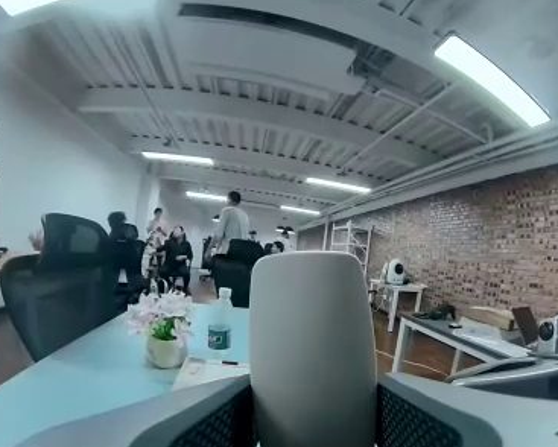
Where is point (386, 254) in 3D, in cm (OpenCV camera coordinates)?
(231.0, 63.2, 453.9)

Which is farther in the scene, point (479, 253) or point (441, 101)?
point (479, 253)

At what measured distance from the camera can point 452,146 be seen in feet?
9.968

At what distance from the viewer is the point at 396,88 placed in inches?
77.89

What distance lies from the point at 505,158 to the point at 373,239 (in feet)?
11.342

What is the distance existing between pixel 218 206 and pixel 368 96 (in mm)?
4129

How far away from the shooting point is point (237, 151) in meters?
4.564

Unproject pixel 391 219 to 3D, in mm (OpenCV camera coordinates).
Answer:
(2438, -136, 4652)

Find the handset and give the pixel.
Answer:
(312,393)

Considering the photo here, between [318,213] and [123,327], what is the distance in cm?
522.9

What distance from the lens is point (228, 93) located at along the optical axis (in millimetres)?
2902

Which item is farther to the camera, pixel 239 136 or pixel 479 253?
pixel 239 136

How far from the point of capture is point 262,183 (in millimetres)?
5618

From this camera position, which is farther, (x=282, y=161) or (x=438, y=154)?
(x=282, y=161)

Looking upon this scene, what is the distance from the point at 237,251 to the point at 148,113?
294.1 centimetres

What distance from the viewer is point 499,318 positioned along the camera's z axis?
1049 mm

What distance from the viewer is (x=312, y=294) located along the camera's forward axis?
91mm

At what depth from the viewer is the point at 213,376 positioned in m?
0.430
